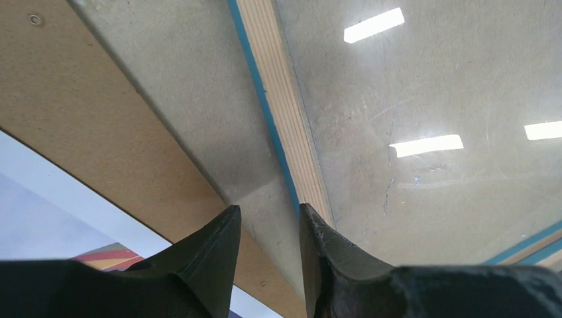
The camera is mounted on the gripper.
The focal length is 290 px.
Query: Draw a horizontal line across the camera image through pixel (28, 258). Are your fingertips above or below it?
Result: Above
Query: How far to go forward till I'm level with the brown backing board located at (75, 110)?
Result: 20 millimeters
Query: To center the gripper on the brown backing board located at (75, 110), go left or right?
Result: Left
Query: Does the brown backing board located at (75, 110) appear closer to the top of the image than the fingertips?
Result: Yes
